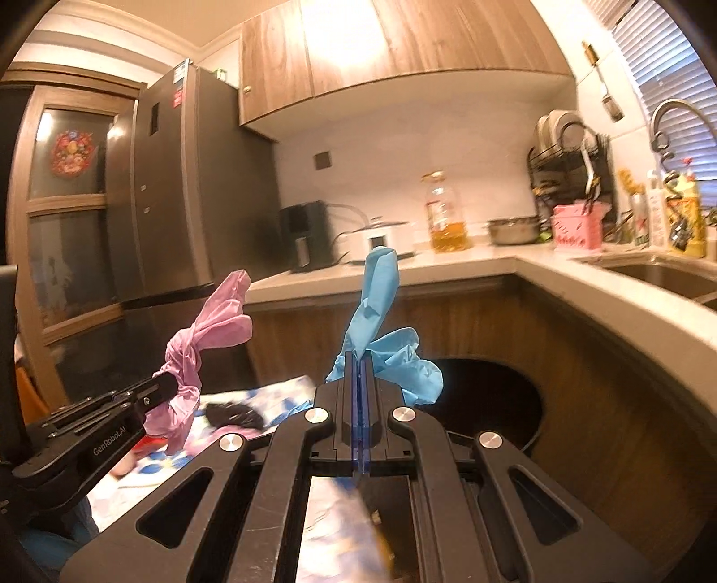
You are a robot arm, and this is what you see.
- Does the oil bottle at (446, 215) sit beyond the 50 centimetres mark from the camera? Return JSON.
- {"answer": true}
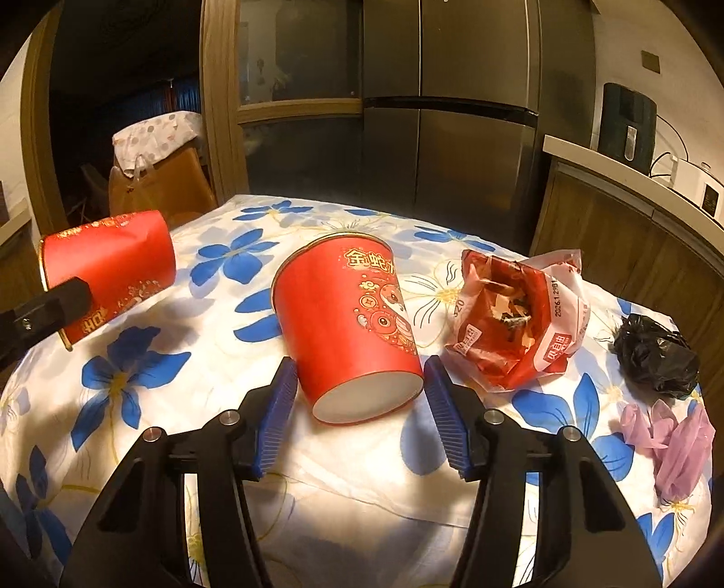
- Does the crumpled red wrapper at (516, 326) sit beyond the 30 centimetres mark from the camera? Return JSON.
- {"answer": false}
